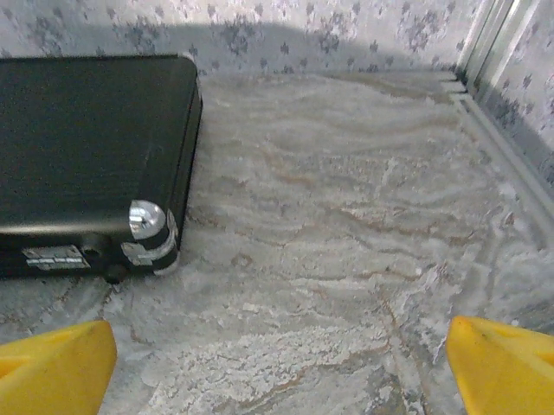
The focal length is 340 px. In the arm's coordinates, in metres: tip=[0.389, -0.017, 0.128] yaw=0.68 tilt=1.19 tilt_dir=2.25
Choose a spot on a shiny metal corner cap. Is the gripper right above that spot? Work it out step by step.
Shiny metal corner cap: at (145, 218)
Spot straight below the gripper: below the picture
Gap right in the picture ≈ -0.074 m
Gap up in the picture ≈ 0.087 m
Picture right, in the arm's axes = (cos(yaw), sin(yaw)) = (cos(0.68), sin(0.68)) = (0.778, 0.629)
Picture up, in the arm's axes = (-sin(yaw), cos(yaw)) = (-0.629, 0.778)
Move = gap right × picture right + gap up × picture up = -0.074 × (0.778, 0.629) + 0.087 × (-0.629, 0.778) = (-0.112, 0.021) m
Goal = tip + move = (0.389, -0.017) + (-0.112, 0.021) = (0.277, 0.004) m
Distance to move = √((-0.112)² + 0.021²) = 0.114 m
Lined up (within 0.02 m)? 0.114 ≥ 0.02, so no
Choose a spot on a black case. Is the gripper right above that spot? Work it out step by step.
Black case: at (86, 138)
Spot straight below the gripper: below the picture
Gap right in the picture ≈ -0.128 m
Gap up in the picture ≈ 0.151 m
Picture right, in the arm's axes = (cos(yaw), sin(yaw)) = (cos(0.68), sin(0.68)) = (0.778, 0.629)
Picture up, in the arm's axes = (-sin(yaw), cos(yaw)) = (-0.629, 0.778)
Move = gap right × picture right + gap up × picture up = -0.128 × (0.778, 0.629) + 0.151 × (-0.629, 0.778) = (-0.195, 0.037) m
Goal = tip + move = (0.389, -0.017) + (-0.195, 0.037) = (0.194, 0.020) m
Distance to move = √((-0.195)² + 0.037²) = 0.198 m
Lined up (within 0.02 m)? 0.198 ≥ 0.02, so no
